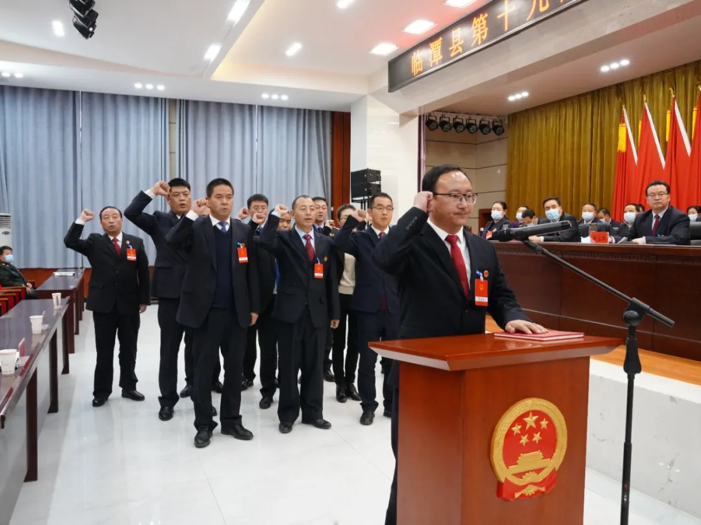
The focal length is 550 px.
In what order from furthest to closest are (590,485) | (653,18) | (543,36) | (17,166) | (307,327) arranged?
(17,166) → (543,36) → (653,18) → (307,327) → (590,485)

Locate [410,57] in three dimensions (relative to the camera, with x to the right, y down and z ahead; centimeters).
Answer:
(77, -266, 716)

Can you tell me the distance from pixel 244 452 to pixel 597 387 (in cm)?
184

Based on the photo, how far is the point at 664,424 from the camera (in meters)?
2.42

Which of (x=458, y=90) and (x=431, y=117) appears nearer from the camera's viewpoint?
(x=458, y=90)

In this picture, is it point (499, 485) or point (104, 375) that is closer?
point (499, 485)

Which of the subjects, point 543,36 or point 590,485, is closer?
point 590,485

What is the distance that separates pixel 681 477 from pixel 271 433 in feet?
6.78

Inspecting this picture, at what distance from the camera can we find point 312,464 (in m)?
2.79

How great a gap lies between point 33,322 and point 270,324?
5.31ft

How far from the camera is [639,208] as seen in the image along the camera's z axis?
7.70m

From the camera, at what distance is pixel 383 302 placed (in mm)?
3457

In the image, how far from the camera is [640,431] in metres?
2.52

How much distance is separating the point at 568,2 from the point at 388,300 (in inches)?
119

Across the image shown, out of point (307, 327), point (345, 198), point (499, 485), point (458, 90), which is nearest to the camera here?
point (499, 485)

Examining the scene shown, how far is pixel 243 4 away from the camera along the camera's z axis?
17.5 feet

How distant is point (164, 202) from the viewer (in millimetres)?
9193

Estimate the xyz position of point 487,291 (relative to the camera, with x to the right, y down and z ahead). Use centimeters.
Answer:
(45, 10, 180)

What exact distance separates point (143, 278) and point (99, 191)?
18.9 ft

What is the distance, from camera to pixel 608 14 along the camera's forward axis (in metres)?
4.69

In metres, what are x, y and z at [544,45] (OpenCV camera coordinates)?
(1.88, -2.12, 5.38)

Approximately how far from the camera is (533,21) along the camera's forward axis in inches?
195

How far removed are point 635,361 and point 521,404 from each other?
51 centimetres
